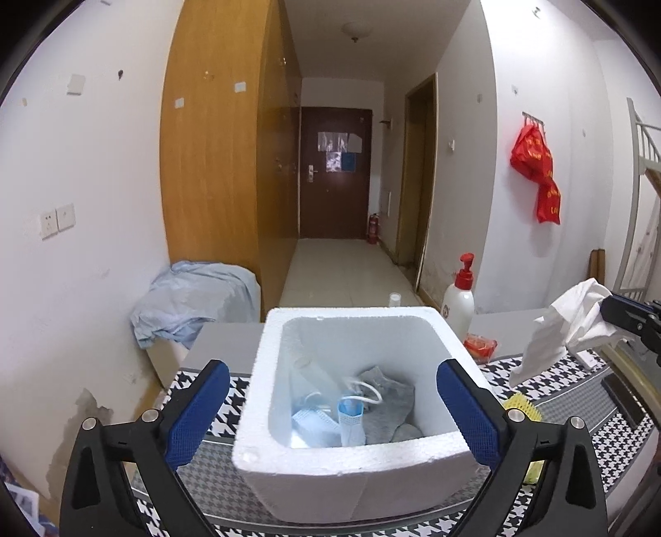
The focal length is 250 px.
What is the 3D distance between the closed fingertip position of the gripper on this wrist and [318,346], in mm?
136

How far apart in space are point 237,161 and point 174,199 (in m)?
0.436

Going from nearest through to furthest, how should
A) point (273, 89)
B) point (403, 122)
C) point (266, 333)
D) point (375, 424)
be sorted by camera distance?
point (266, 333) → point (375, 424) → point (273, 89) → point (403, 122)

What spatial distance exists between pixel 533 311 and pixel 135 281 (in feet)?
5.266

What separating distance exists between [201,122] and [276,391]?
140.1cm

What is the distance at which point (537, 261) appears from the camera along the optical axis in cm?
130.8

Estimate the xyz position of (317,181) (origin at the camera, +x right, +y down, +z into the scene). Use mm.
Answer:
(-226, -1540, 3498)

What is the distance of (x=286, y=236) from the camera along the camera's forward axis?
2449 millimetres

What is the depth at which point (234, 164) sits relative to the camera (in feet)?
3.672

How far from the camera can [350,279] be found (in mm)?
2562

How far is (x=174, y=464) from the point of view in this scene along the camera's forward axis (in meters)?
0.055

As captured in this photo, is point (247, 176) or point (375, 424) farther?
point (247, 176)

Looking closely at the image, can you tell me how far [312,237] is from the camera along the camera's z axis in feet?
12.670

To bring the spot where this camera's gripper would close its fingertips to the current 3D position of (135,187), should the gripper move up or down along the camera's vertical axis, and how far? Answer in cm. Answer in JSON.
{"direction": "up", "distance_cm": 52.5}

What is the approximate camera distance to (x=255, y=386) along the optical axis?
0.162 m

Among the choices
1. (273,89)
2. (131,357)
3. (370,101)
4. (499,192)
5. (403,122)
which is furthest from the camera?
(370,101)

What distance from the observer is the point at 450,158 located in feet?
5.041

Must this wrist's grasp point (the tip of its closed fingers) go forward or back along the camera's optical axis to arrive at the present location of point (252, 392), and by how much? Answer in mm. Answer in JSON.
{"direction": "forward", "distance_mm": 26}

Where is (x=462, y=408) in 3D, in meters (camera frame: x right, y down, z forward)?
(0.051, 0.047, 0.082)

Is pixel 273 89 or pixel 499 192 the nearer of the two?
pixel 499 192

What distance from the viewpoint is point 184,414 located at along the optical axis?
68mm

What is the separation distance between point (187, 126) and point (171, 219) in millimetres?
544

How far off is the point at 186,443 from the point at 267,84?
1.629 metres

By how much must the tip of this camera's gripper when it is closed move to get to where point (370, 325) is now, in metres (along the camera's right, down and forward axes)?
(0.039, 0.004, 0.125)

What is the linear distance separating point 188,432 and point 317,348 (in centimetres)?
20.1

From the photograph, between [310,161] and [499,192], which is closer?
[499,192]

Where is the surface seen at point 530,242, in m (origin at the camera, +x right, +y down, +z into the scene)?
(1.263, -0.288, 1.247)
